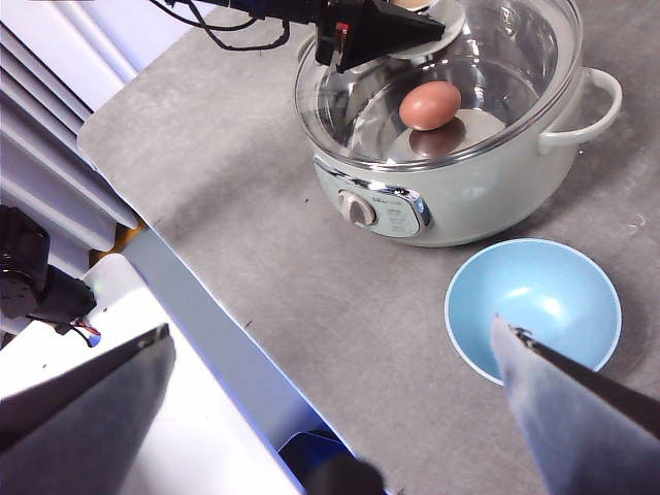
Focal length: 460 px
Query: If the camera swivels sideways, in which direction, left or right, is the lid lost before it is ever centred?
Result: left
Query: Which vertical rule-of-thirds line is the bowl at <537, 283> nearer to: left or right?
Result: right
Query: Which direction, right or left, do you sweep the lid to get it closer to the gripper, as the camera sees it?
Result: left
